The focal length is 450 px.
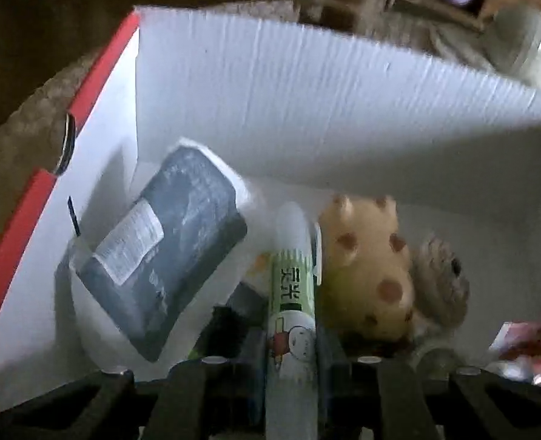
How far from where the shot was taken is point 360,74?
22.6cm

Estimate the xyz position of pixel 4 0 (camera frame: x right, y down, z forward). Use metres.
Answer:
(-1.040, -0.853, 1.397)

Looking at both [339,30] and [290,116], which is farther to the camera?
[339,30]

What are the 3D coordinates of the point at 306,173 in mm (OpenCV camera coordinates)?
(22, -28, 278)

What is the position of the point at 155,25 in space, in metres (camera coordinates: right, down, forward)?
(-0.058, -0.097, 0.209)

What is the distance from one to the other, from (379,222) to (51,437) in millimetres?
181

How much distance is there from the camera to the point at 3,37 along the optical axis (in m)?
1.251

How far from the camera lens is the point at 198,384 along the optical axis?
0.086m

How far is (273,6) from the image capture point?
457 mm

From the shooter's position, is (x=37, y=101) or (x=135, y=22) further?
(x=37, y=101)

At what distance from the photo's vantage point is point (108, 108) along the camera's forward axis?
18.7 centimetres

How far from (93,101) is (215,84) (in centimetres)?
8.5

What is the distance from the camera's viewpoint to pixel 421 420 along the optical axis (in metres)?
0.071

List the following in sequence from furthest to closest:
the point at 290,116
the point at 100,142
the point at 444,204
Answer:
the point at 444,204, the point at 290,116, the point at 100,142

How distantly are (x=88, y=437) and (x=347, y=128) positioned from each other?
0.218 meters

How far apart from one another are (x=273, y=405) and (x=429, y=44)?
1.519 ft

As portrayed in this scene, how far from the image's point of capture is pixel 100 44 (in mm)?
1280

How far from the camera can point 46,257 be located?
0.141 meters

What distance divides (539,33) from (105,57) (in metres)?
0.440

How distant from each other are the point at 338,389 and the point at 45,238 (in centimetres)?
10.4

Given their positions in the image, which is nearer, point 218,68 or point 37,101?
point 218,68

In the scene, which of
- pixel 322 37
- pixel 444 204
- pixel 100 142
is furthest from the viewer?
pixel 444 204

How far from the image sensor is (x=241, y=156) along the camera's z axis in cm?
26.9
